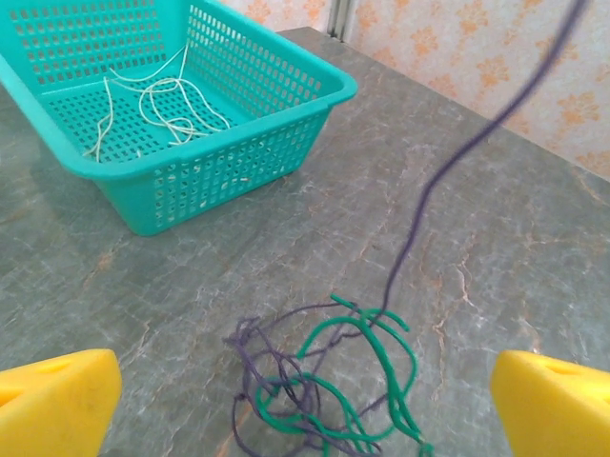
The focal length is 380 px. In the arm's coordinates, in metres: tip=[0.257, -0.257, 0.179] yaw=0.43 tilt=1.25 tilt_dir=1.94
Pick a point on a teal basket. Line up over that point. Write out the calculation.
Teal basket: at (286, 143)
Where the gripper would land: below the image
Offset right in the image ≈ -0.001 m
Offset up in the image ≈ 0.261 m
Image right, in the arm's axes = (cos(yaw), sin(yaw)) = (cos(0.43), sin(0.43)) = (0.909, 0.417)
Image up, in the arm's axes = (-sin(yaw), cos(yaw)) = (-0.417, 0.909)
Move = offset right × image right + offset up × image up = -0.001 × (0.909, 0.417) + 0.261 × (-0.417, 0.909) = (-0.110, 0.237) m
New position = tip + move = (0.257, -0.257) + (-0.110, 0.237) = (0.147, -0.020) m
Length of the move = √((-0.110)² + 0.237²) = 0.261 m
Lined up already (within 0.02 m)? 0.261 ≥ 0.02, so no
